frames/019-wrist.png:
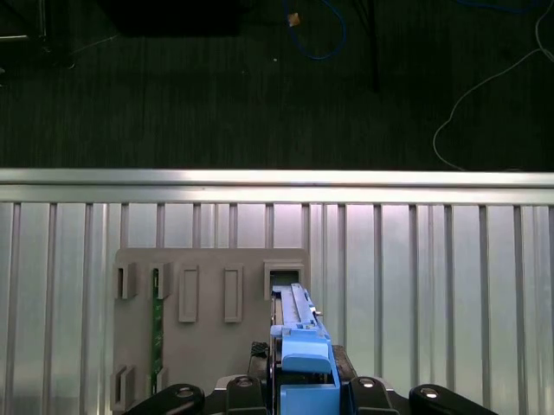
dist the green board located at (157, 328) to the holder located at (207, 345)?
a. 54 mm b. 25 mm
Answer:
a
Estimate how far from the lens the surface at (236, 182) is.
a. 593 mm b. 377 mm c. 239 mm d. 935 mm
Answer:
b
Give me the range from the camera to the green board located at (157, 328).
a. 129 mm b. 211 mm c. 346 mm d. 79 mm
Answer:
c
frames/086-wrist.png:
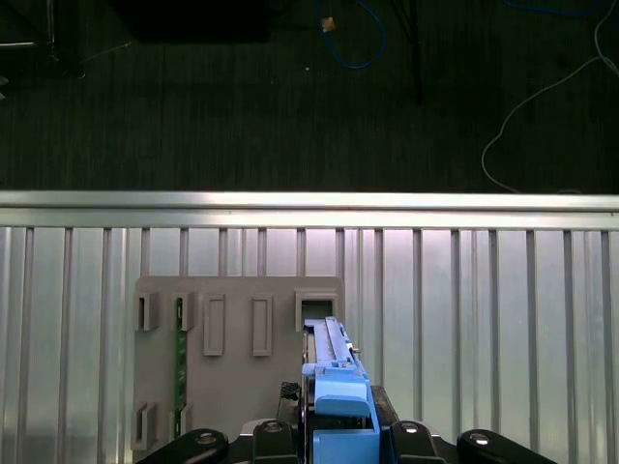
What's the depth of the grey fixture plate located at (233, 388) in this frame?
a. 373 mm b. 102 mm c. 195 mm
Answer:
a
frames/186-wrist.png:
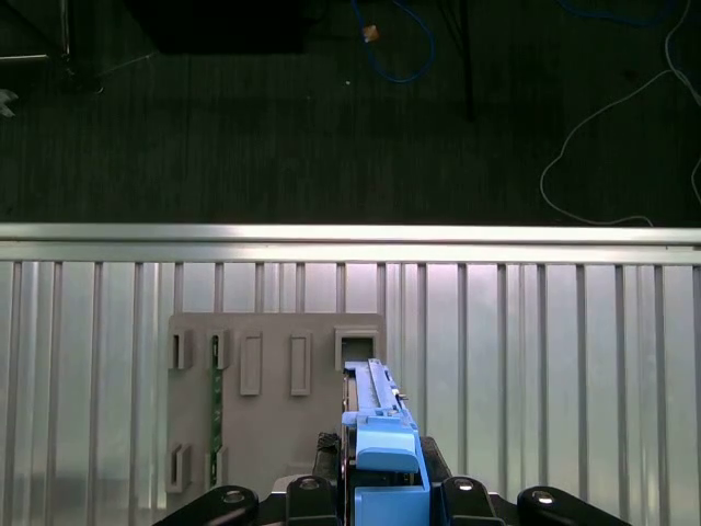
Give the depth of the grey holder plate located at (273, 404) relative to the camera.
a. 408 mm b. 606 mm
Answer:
a
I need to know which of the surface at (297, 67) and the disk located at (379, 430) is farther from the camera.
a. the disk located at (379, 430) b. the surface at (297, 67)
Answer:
b
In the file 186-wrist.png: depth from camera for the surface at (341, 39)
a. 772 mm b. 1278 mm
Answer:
b
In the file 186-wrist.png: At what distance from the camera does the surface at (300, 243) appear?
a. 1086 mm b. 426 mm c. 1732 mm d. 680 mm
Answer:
b
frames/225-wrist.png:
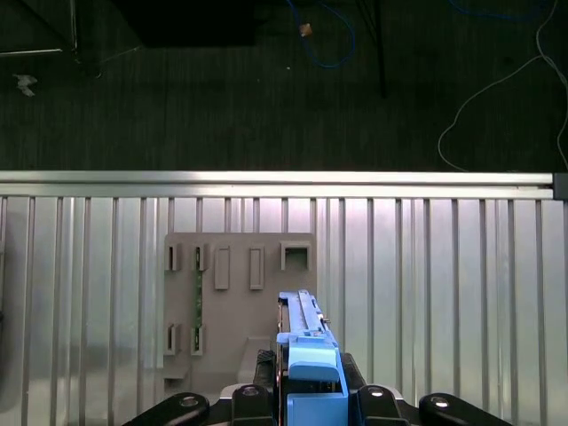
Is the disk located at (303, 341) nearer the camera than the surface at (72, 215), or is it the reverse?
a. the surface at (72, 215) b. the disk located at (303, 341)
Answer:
b
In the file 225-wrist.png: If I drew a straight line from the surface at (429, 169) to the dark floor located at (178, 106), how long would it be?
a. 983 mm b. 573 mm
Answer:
a
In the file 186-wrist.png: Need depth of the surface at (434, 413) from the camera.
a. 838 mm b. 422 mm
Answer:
b
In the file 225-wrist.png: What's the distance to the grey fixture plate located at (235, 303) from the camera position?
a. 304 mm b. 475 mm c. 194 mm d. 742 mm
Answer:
b
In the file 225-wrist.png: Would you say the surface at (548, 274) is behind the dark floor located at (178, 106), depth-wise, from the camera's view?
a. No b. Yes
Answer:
a
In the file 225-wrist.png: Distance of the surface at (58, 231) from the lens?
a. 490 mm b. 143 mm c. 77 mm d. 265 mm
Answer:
a
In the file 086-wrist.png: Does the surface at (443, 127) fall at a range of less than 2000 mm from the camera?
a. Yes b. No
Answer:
a
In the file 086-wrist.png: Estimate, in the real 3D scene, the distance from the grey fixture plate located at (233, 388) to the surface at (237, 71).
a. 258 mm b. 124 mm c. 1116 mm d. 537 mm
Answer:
c
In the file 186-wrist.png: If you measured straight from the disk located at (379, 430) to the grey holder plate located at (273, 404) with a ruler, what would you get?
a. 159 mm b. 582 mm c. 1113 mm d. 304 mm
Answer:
d
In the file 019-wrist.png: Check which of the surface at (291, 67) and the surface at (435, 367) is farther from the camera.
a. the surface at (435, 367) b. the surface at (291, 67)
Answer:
b
